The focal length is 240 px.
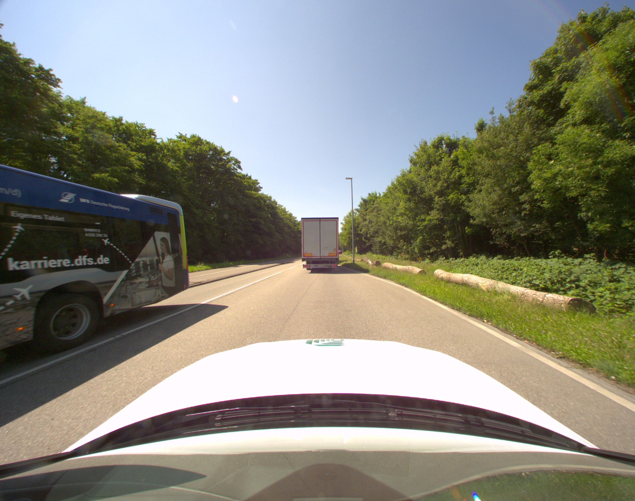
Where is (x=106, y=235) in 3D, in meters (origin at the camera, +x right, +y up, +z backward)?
(-5.93, 0.37, -6.54)

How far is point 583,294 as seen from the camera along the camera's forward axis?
592 cm

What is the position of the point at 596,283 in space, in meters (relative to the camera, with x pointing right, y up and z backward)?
(7.13, -0.89, -6.17)

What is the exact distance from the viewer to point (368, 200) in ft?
180

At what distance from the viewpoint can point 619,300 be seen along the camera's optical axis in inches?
209

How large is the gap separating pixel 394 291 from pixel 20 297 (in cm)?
861

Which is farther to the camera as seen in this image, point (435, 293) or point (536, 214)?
point (536, 214)

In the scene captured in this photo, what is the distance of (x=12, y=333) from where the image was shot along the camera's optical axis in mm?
3313

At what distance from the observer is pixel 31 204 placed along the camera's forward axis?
3.68m

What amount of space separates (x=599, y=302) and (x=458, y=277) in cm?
386

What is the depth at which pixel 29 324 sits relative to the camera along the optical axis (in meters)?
3.52

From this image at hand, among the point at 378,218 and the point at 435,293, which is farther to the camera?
the point at 378,218

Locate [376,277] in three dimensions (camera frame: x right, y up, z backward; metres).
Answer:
(2.98, -1.53, -12.97)

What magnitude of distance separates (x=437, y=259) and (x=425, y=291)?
564 inches

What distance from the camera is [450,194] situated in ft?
54.7

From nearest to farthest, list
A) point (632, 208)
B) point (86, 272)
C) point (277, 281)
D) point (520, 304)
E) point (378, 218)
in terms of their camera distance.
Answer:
point (86, 272)
point (520, 304)
point (632, 208)
point (277, 281)
point (378, 218)

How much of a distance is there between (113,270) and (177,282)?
2.02 m

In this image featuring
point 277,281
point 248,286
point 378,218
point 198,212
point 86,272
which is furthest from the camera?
point 378,218

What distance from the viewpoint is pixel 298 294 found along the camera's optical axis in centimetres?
834

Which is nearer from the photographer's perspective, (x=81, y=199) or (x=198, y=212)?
(x=81, y=199)

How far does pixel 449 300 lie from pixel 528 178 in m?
5.92

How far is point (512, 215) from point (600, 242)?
11.6 feet

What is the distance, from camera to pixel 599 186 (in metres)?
6.53
